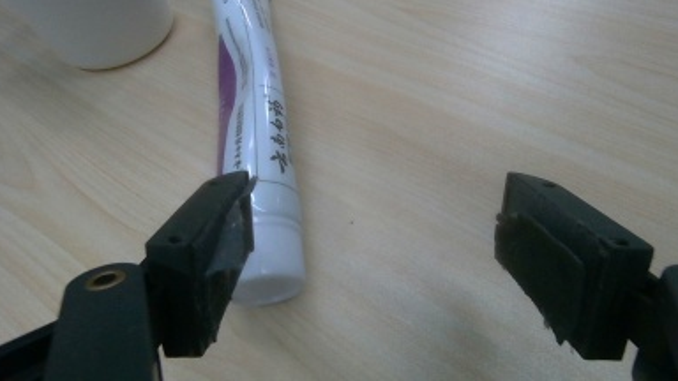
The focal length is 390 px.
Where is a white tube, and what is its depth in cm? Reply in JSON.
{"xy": [253, 134], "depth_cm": 13.5}
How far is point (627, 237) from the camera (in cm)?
6.4
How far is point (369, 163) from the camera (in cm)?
16.3
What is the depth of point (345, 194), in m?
0.155
